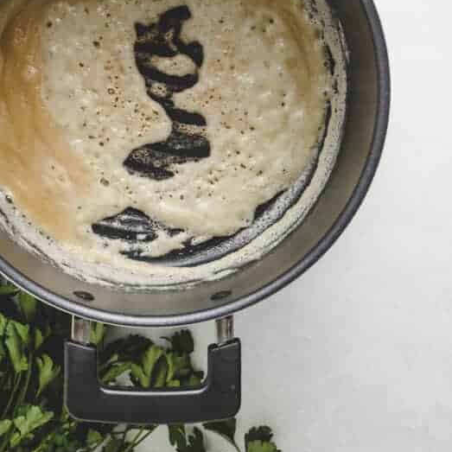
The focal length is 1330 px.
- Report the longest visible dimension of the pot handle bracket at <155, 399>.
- 0.091 metres.
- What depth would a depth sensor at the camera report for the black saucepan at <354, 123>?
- 0.733 metres.
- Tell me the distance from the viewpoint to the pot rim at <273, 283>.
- 0.685 metres.
